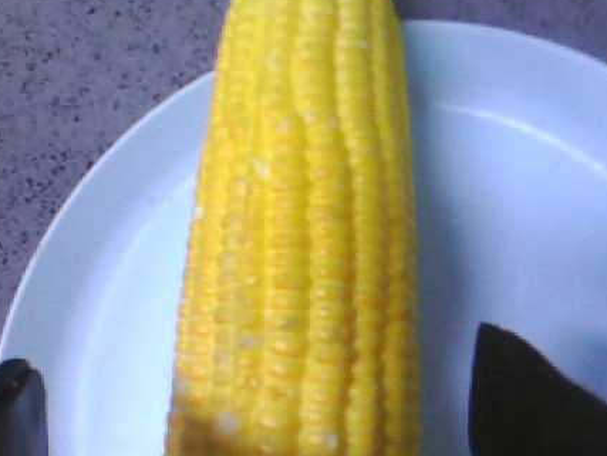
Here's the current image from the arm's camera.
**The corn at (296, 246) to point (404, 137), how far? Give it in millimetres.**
Best guess: 36 millimetres.

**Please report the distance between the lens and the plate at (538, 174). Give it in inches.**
Depth: 6.9 inches.

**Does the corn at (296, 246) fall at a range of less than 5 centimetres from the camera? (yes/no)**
No.

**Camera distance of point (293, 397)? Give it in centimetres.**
About 12.5 centimetres from the camera.

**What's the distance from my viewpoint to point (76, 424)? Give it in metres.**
Maybe 0.183 metres.

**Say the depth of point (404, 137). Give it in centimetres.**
Point (404, 137) sits about 14.7 centimetres away.

